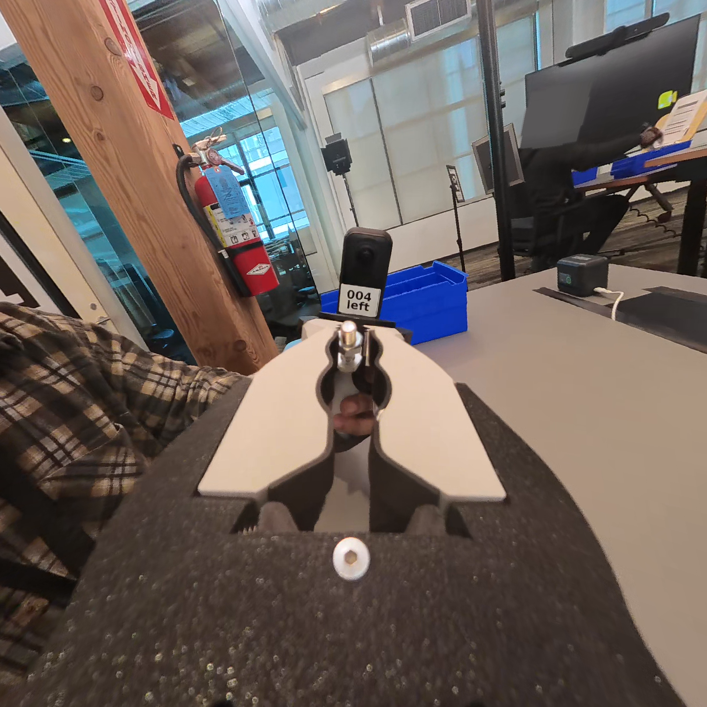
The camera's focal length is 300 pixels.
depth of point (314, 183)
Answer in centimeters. 441.1cm
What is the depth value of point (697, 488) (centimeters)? 20.6cm
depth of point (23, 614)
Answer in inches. 9.0in
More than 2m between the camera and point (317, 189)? yes
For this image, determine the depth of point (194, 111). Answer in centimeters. 364.2cm
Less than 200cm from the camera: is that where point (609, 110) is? no
